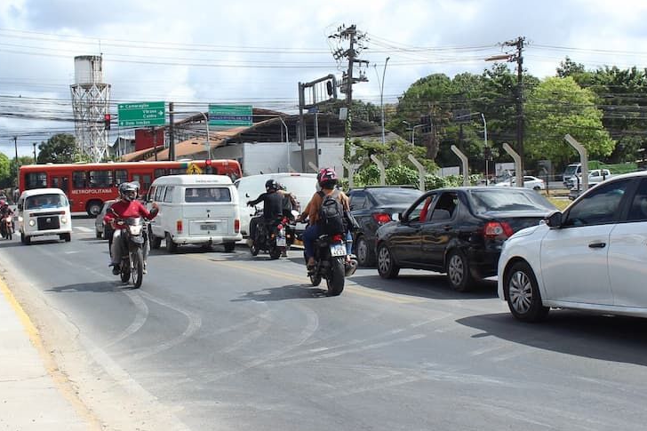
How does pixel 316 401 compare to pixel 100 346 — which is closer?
pixel 316 401

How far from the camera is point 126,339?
33.7 ft

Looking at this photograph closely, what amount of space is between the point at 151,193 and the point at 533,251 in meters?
17.3

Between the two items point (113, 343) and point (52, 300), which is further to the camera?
point (52, 300)

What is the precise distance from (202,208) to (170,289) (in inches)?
326

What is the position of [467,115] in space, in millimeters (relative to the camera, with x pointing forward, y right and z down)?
(76561, 12535, -8721)

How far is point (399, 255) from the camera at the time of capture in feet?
47.9

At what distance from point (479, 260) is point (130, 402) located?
6.77 m

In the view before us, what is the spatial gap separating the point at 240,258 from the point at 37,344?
39.3 ft

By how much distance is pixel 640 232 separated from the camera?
8318mm

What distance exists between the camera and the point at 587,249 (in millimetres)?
8995

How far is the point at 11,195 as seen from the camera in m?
74.2

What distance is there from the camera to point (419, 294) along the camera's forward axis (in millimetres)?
13001

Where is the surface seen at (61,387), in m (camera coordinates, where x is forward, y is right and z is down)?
(7.28, -2.19, 1.44)

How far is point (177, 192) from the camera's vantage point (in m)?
23.0

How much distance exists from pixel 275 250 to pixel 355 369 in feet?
40.9

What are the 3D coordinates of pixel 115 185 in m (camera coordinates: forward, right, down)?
(53.05, -12.79, -1.85)

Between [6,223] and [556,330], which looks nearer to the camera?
[556,330]

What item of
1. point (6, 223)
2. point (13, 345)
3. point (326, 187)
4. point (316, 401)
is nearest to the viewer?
point (316, 401)

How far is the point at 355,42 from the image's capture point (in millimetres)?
46086

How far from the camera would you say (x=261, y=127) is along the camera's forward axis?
7679 centimetres

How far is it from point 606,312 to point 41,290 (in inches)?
421

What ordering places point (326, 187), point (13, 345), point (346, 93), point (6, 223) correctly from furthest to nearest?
point (346, 93), point (6, 223), point (326, 187), point (13, 345)
